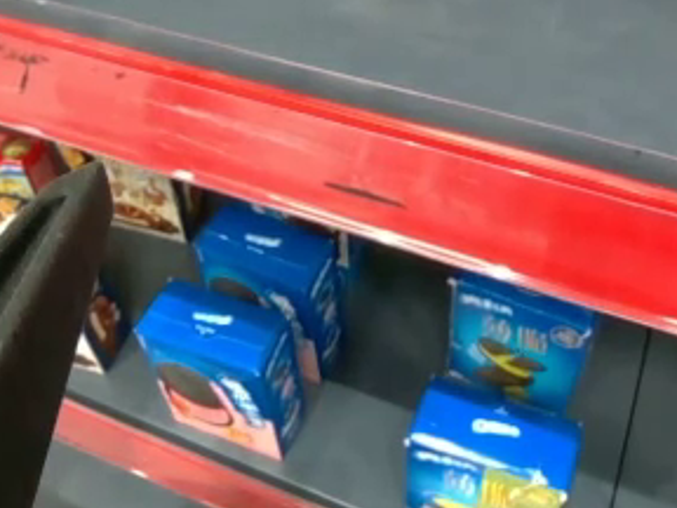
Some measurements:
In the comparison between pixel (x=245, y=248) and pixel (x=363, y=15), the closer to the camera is pixel (x=363, y=15).
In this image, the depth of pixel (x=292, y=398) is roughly 0.603 metres.
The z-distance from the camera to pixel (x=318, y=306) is 0.594 metres.
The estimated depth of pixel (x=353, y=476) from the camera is 0.607 metres.
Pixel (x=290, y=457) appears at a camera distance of 0.620 metres.
